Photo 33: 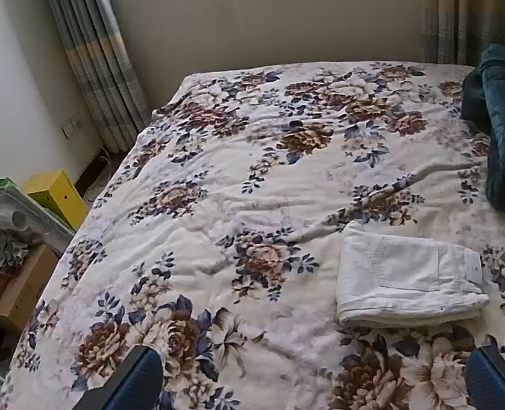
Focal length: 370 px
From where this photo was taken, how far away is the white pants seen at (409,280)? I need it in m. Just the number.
0.71

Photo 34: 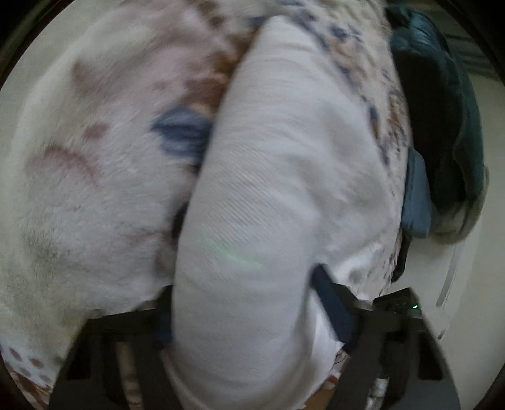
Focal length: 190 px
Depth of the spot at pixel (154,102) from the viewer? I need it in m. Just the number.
0.07

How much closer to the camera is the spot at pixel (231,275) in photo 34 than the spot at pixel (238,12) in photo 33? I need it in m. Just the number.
1.74

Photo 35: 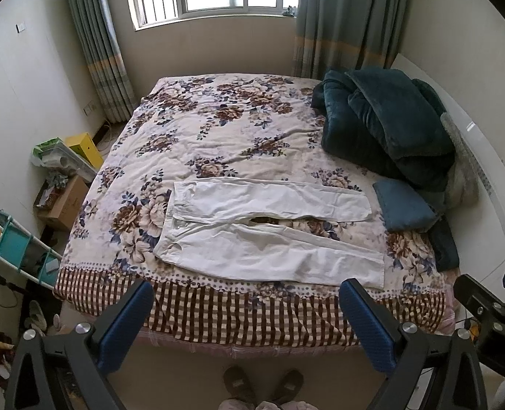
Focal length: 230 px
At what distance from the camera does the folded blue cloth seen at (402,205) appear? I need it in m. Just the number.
0.92

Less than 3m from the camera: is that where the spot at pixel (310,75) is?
Yes

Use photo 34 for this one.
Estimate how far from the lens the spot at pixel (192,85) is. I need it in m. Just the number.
0.08

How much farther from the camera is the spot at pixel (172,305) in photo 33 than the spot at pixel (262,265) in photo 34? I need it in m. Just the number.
0.76

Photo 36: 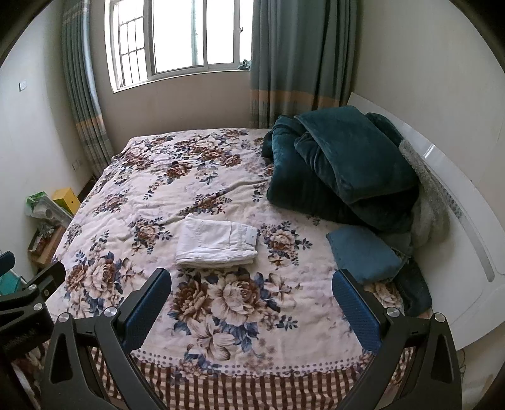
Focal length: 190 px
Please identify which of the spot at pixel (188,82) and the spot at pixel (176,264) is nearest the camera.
spot at pixel (176,264)

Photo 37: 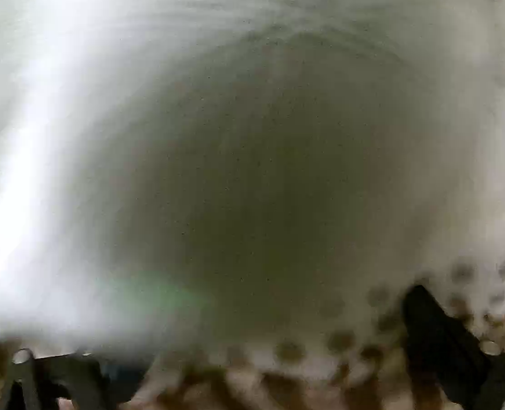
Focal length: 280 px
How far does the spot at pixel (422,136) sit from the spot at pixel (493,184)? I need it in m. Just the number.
0.05

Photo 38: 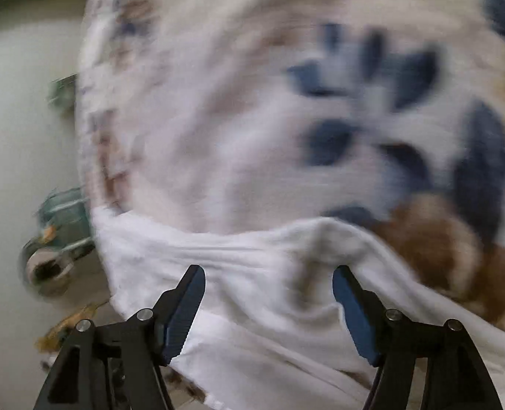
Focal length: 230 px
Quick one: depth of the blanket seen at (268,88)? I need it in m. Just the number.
0.12

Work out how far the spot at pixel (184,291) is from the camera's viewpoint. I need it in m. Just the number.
0.09

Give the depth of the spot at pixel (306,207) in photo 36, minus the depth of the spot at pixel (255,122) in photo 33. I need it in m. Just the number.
-0.46

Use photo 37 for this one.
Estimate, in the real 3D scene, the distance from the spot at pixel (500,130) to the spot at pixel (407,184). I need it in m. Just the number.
0.06

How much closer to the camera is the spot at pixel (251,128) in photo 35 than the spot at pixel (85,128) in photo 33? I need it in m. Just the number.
1.04

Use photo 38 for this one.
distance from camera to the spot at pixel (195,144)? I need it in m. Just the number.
0.18

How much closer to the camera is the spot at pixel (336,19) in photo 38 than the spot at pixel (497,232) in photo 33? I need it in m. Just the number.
0.70

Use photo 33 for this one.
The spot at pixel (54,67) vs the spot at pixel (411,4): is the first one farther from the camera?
Yes

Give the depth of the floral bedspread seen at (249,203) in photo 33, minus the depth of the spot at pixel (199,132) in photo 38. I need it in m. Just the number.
0.87

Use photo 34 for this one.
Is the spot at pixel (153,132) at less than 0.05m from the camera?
No

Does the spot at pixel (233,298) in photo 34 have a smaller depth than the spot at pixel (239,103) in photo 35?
Yes

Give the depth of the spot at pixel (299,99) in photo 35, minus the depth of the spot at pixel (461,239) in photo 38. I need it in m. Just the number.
1.38

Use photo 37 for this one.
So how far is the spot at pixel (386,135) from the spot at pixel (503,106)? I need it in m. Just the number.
0.07

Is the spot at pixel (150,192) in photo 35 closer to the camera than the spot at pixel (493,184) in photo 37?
No

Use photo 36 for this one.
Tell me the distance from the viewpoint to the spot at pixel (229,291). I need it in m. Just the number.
0.67

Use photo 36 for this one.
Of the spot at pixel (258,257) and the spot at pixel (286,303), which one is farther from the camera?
spot at pixel (258,257)

